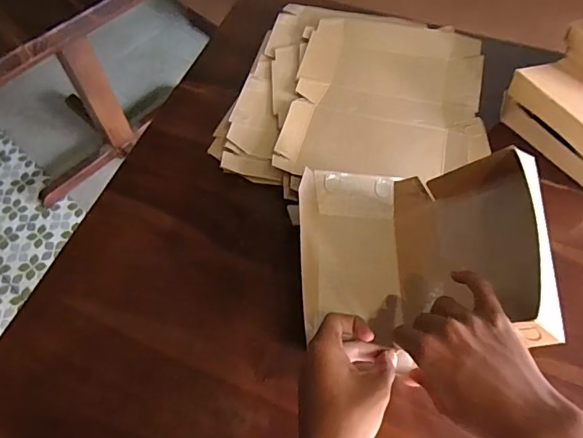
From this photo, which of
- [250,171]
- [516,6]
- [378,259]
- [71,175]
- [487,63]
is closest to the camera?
[378,259]

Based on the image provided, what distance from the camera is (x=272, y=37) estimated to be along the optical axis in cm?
70.2

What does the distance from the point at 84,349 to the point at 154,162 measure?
24.0cm

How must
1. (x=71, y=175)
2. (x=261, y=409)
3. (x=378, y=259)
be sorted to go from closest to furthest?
(x=261, y=409) < (x=378, y=259) < (x=71, y=175)

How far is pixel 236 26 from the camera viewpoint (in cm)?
72.2

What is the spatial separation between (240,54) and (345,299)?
425 millimetres

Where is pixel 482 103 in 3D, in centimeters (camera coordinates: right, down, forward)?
(26.9, -16.2, 63.1)

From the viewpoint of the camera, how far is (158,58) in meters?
1.874

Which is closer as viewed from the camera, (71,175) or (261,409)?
(261,409)

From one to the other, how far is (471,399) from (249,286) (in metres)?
0.261

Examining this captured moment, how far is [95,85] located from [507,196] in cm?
118.5

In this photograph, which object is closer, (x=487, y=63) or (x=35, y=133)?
(x=487, y=63)

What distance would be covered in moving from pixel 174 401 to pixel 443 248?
0.313 meters

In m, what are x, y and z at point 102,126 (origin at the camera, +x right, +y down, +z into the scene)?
(-0.560, -0.274, 1.330)

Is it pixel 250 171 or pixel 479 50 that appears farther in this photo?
pixel 479 50

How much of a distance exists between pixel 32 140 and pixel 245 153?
50.85 inches

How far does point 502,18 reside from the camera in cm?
107.3

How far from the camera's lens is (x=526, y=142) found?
60.8 centimetres

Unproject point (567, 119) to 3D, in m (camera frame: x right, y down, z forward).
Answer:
(0.336, -0.121, 0.546)

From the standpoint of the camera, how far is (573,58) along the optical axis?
0.620 metres

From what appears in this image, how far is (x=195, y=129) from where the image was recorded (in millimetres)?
619

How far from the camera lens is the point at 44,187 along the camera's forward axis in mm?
1436

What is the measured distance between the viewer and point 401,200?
0.522m
